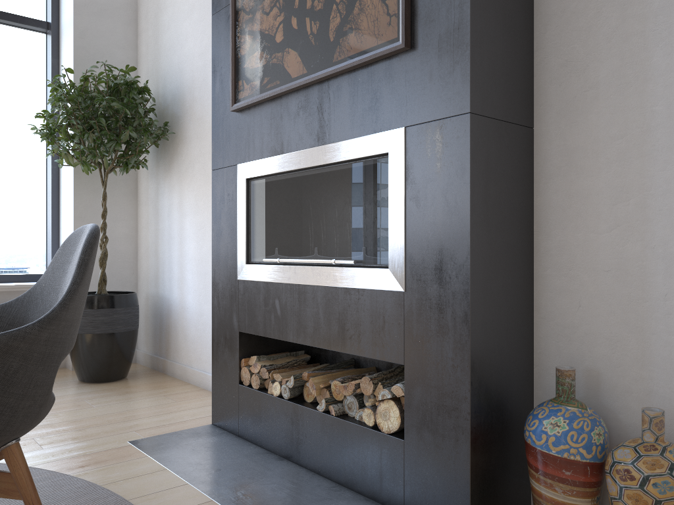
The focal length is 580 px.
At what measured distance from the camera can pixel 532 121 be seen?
182cm

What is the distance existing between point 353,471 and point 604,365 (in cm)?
89

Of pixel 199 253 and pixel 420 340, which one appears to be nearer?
pixel 420 340

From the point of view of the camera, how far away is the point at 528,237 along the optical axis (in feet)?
5.91

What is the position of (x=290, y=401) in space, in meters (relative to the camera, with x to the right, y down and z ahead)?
(-0.18, 0.58, 2.28)

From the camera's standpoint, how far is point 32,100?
428 cm

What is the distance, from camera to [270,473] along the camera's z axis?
2.15 m

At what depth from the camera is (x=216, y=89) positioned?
8.95 feet

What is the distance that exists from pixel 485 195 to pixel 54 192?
3606mm

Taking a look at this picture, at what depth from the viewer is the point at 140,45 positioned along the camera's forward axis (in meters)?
4.27

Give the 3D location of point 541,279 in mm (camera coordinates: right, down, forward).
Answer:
(631, 84, 1802)

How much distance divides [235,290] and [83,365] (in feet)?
5.15

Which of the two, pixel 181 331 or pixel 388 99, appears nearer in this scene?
pixel 388 99

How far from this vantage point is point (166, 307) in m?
3.92

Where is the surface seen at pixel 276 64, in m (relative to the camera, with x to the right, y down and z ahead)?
(-0.24, -0.75, 2.32)

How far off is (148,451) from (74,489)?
42cm

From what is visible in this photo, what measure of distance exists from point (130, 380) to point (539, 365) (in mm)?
2754

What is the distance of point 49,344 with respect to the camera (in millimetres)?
1297

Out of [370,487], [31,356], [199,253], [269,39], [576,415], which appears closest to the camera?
[31,356]

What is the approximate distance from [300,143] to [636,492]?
155 centimetres

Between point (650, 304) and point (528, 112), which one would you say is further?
point (528, 112)

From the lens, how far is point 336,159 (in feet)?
6.74

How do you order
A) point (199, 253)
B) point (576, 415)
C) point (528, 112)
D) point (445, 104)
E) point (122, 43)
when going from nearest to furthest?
point (576, 415) < point (445, 104) < point (528, 112) < point (199, 253) < point (122, 43)
